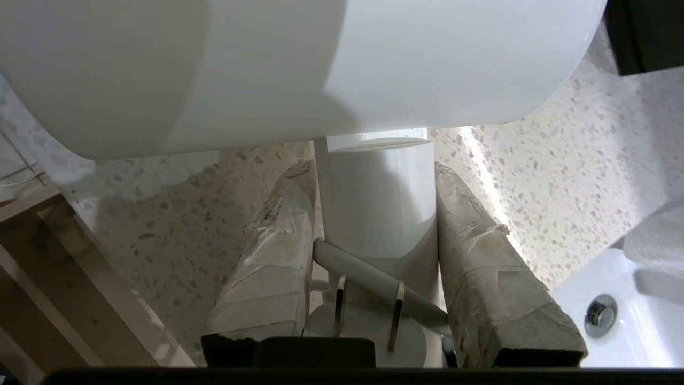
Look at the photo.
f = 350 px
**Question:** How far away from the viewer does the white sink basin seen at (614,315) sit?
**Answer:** 46.8 cm.

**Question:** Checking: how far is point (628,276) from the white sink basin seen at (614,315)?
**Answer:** 5.6 cm.

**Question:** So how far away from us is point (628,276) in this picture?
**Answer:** 46.5 cm.

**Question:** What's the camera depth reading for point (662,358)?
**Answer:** 49.1 cm.

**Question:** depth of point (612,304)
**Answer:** 46.4 cm.

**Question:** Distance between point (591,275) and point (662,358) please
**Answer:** 18.8 cm.

